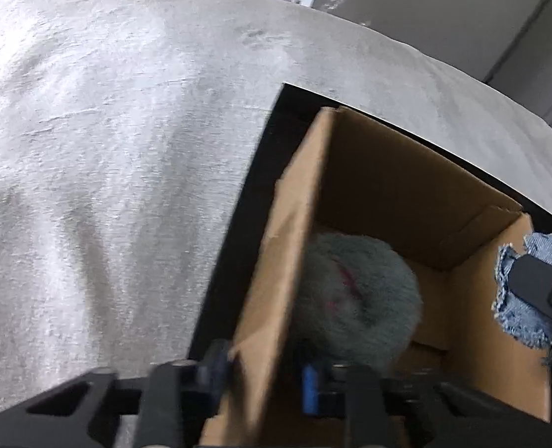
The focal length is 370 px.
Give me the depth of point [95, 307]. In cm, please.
18.4 cm
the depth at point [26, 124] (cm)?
25.0 cm
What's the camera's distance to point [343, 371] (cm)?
9.6 cm
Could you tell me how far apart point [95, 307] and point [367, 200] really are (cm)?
17.1 cm
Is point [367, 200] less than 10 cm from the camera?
nope
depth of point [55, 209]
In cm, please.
21.1 cm
